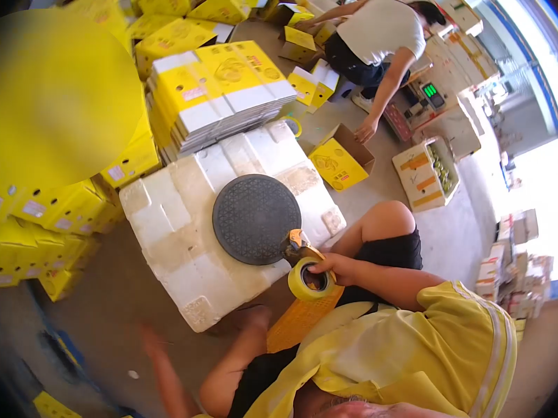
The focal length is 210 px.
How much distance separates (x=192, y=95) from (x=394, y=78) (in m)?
0.854

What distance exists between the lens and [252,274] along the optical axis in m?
0.543

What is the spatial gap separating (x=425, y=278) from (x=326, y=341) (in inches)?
9.87

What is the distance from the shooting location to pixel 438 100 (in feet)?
3.656

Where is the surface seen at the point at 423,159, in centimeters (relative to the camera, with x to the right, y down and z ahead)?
(88.1, -30.1, 106.1)

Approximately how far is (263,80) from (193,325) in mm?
723

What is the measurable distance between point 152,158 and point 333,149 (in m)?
0.693

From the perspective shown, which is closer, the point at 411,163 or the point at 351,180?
the point at 351,180

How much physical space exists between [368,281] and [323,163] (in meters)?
0.644

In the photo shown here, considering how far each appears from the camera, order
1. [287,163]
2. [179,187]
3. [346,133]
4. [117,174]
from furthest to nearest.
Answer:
[346,133]
[287,163]
[179,187]
[117,174]

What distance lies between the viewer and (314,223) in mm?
652

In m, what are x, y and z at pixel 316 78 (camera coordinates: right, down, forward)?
(0.177, -0.621, 0.868)

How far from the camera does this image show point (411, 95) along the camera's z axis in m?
1.539

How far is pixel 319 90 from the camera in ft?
2.945

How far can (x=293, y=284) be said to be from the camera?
45.7 cm

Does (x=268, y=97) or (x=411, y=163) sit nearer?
(x=268, y=97)

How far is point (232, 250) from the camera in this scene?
0.526 metres

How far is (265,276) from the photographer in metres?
0.558

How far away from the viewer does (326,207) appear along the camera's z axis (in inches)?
26.62

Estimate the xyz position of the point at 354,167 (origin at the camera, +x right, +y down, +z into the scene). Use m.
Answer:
(0.332, -0.184, 0.888)

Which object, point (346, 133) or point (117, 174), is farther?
point (346, 133)

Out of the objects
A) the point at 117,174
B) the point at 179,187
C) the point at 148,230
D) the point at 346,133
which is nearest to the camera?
the point at 117,174

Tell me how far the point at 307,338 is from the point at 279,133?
0.601 meters
